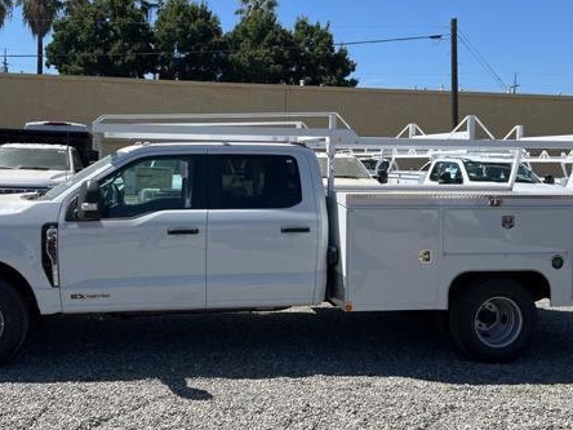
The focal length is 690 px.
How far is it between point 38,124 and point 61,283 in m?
14.7

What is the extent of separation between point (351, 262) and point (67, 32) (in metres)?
39.5

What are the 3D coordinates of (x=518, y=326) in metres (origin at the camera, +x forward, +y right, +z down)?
(6.03, 1.97, 0.94)

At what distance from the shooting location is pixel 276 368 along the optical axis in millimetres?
5699

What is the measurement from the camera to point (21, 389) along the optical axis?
4.98m

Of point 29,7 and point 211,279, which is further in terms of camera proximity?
point 29,7

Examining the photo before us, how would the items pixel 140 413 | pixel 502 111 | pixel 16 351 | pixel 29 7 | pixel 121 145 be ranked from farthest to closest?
pixel 29 7 → pixel 502 111 → pixel 121 145 → pixel 16 351 → pixel 140 413

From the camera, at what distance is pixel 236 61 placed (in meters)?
42.1

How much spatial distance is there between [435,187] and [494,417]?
2559 mm

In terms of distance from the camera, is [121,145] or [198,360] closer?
[198,360]

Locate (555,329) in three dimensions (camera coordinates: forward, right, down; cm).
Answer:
(737, 279, 119)

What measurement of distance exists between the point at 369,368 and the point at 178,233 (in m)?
1.94

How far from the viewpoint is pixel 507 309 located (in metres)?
6.08

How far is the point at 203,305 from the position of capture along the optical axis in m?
5.63

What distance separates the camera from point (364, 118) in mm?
31590

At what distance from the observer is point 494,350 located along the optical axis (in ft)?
19.6

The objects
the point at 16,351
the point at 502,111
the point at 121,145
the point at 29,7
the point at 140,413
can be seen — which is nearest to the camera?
the point at 140,413

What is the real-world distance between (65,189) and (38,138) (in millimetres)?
13098

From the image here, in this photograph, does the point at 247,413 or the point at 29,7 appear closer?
the point at 247,413

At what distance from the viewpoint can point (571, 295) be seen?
6057 mm

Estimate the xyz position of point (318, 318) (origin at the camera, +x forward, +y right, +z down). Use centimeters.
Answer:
(747, 34, 110)

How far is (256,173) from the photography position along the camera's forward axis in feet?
19.0

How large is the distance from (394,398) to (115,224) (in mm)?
2499
